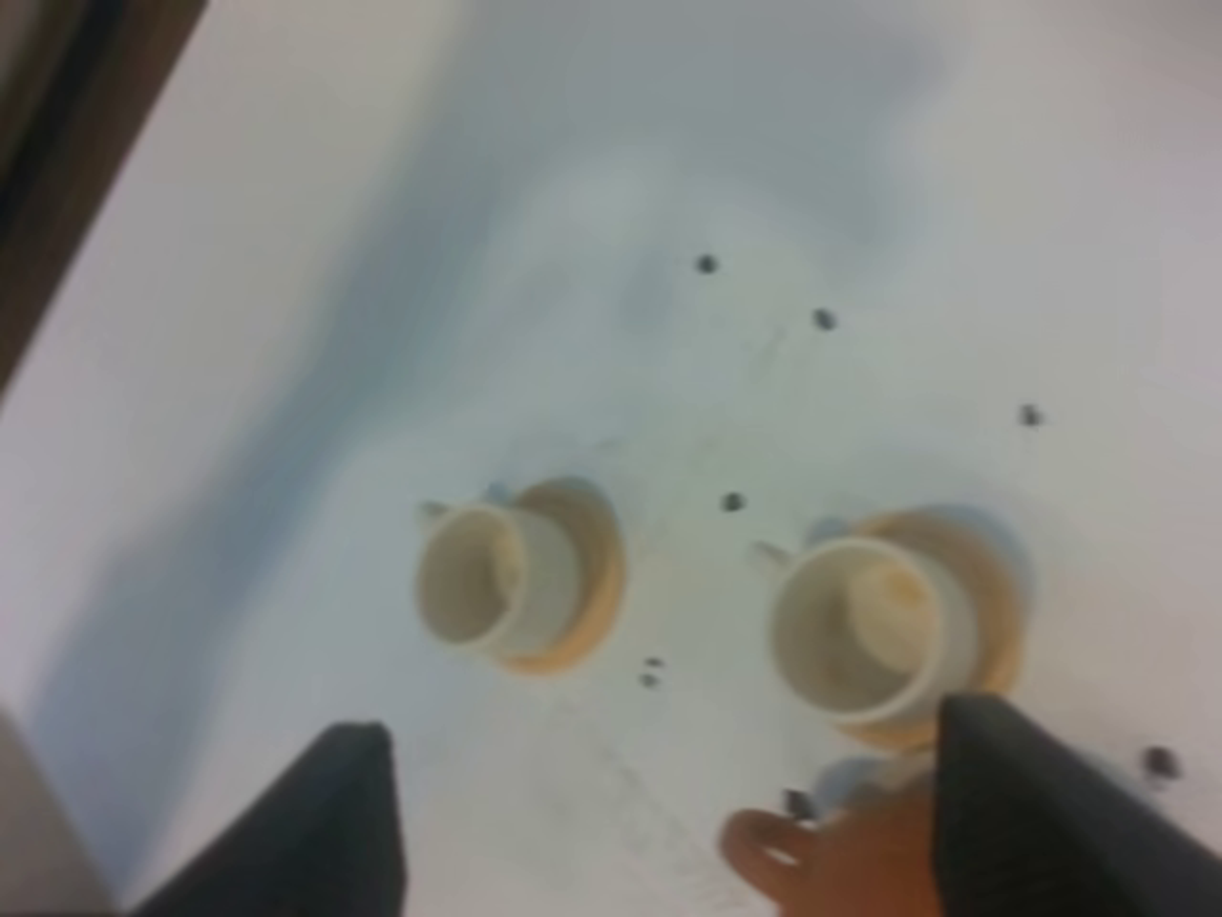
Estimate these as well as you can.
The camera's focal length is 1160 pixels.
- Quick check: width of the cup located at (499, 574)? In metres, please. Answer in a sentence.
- Side to side, the width of the cup located at (499, 574) is about 0.062 m.
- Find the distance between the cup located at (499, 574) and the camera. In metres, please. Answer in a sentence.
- The depth at the cup located at (499, 574) is 0.455 m.
